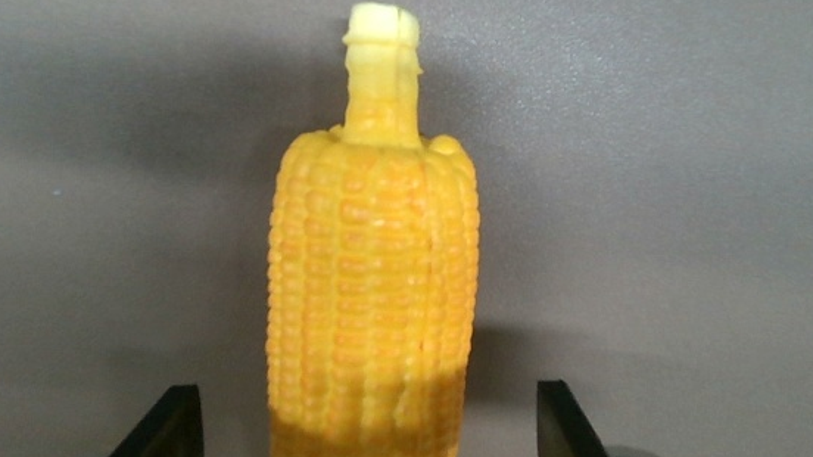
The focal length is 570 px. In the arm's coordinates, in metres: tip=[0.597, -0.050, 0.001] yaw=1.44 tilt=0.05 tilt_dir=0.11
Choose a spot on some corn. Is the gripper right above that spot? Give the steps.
Corn: pixel (373, 217)
Going straight down, the gripper lands at: (371, 389)
Offset right in the image ≈ 0.004 m
Offset up in the image ≈ 0.060 m
Image right, in the arm's axes = (cos(yaw), sin(yaw)) = (cos(1.44), sin(1.44)) = (0.130, 0.991)
Image up, in the arm's axes = (-sin(yaw), cos(yaw)) = (-0.991, 0.130)
Move = offset right * image right + offset up * image up = 0.004 * (0.130, 0.991) + 0.060 * (-0.991, 0.130) = (-0.059, 0.012) m
Target = tip + move = (0.597, -0.050) + (-0.059, 0.012) = (0.538, -0.038) m
Distance to move = sqrt((-0.059)^2 + 0.012^2) = 0.060 m
Lined up (within 0.02 m)? 0.060 >= 0.02, so no
